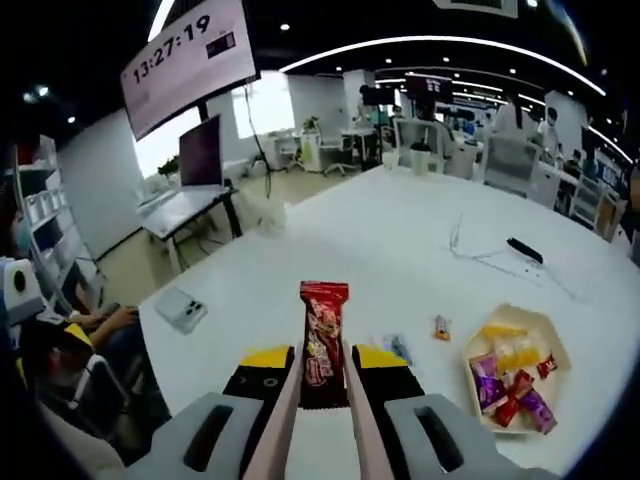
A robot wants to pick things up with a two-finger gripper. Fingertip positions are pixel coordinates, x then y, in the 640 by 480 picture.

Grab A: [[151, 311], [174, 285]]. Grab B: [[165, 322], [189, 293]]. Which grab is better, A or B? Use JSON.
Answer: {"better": "B", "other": "off_balance"}

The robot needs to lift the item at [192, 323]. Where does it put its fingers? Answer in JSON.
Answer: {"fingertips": [[165, 323], [190, 293]]}

